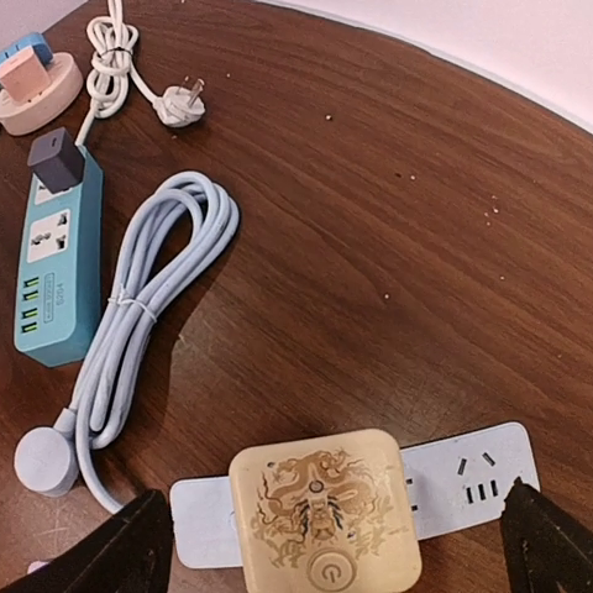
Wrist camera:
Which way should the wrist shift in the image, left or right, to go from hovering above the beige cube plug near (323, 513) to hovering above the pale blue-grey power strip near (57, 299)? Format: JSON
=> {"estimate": "left"}
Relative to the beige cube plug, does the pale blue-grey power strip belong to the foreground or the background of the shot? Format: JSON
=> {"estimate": "the background"}
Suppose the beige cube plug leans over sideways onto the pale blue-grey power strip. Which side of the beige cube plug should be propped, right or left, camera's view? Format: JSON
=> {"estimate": "left"}
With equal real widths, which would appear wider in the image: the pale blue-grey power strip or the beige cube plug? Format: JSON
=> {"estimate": "the beige cube plug"}
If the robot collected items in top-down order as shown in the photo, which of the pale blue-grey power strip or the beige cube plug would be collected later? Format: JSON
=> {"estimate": "the beige cube plug"}
